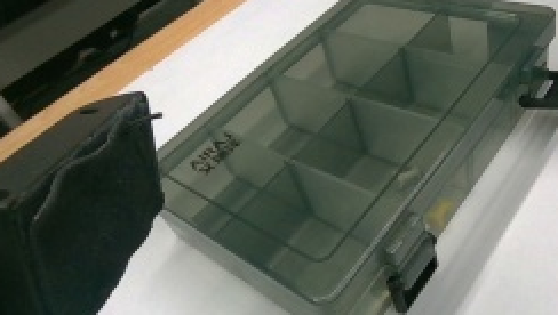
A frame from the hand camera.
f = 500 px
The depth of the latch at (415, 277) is 7.4 inches.
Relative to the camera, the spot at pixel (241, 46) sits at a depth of 16.2 inches.
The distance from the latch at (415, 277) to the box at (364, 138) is 3.6 inches.
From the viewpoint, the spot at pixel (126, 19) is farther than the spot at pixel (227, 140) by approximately 75.9 inches.
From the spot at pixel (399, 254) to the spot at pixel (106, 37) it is 85.6 inches.
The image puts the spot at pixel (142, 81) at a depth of 16.5 inches.
